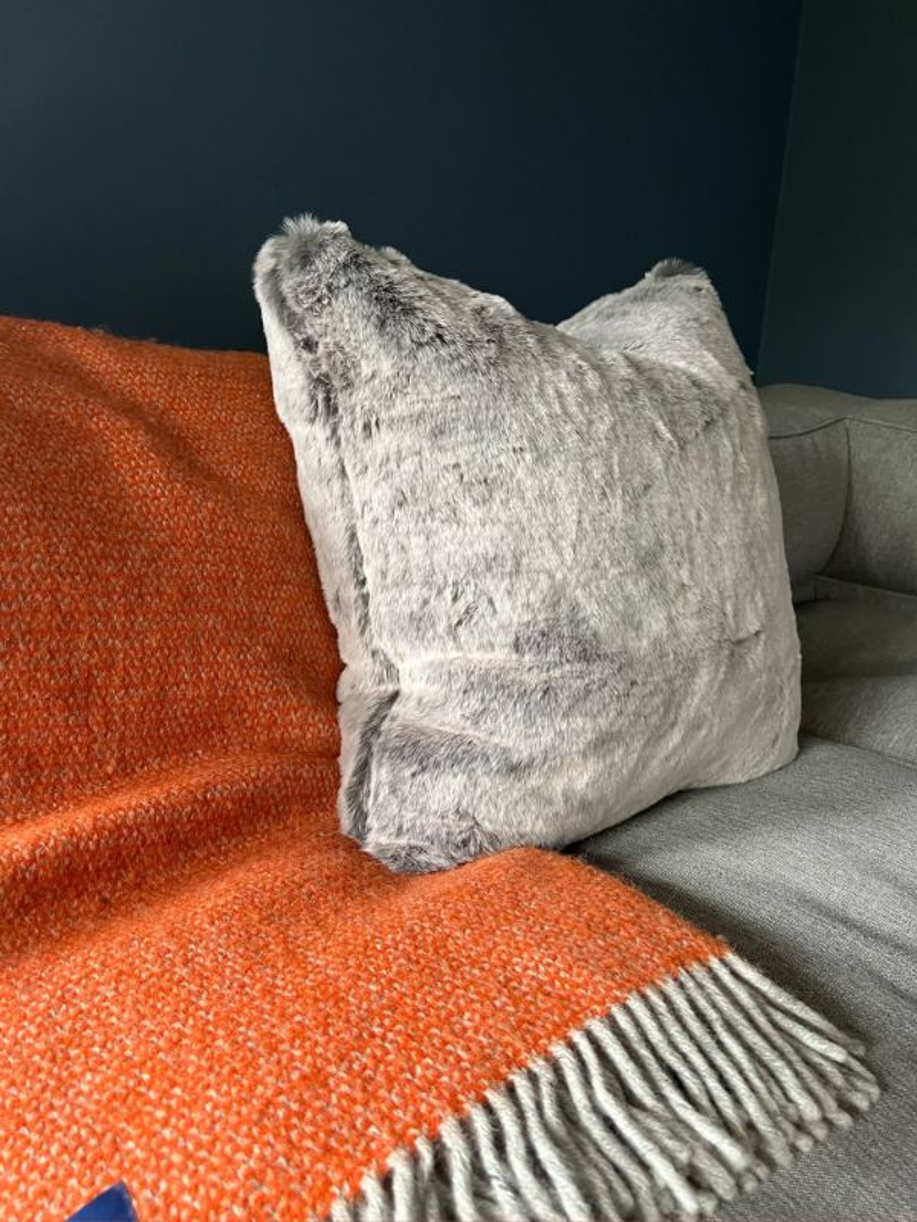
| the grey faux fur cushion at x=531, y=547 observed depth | 1.208 m |
